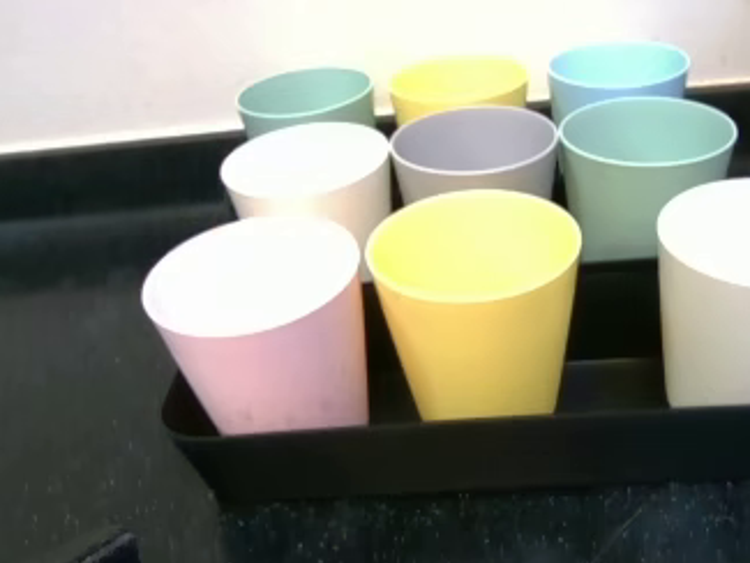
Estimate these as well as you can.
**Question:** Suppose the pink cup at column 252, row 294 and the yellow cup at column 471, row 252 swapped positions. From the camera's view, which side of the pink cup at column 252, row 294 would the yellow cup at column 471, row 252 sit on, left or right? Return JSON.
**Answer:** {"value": "left"}

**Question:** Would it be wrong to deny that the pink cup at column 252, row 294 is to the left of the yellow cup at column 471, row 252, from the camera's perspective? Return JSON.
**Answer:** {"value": "yes"}

